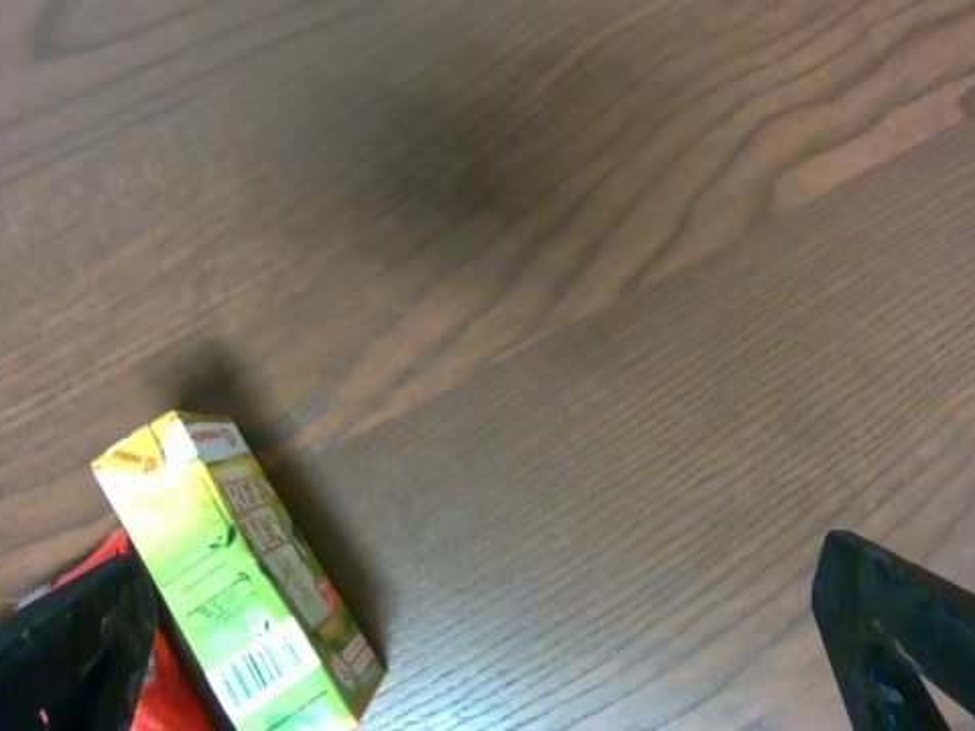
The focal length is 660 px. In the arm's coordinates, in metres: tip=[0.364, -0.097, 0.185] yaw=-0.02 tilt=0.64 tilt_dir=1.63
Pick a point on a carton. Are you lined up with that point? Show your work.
Carton: at (291, 667)
Going straight down, the gripper lands at: (495, 536)
Gap right in the image ~ -0.070 m
Gap up in the image ~ -0.042 m
Image right, in the arm's axes = (cos(yaw), sin(yaw)) = (cos(-0.02), sin(-0.02)) = (1.000, -0.020)
Image up, in the arm's axes = (-sin(yaw), cos(yaw)) = (0.020, 1.000)
Move = gap right * image right + gap up * image up = -0.070 * (1.000, -0.020) + (-0.042) * (0.020, 1.000) = (-0.071, -0.041) m
Goal = tip + move = (0.364, -0.097) + (-0.071, -0.041) = (0.293, -0.138) m
Distance to move = sqrt((-0.071)**2 + (-0.041)**2) = 0.082 m
Lined up (within 0.02 m)? 0.082 >= 0.02, so no
